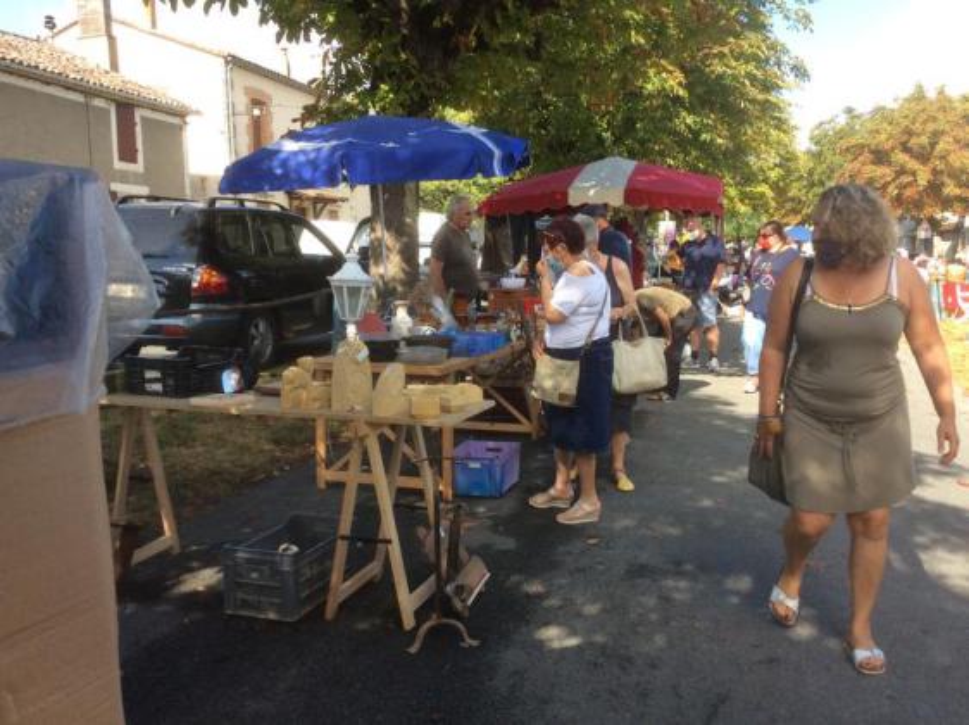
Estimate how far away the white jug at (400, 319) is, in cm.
600.0
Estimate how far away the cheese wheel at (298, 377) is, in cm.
386.9
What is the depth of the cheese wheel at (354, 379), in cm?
376.4
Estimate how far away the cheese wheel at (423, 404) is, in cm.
371.5
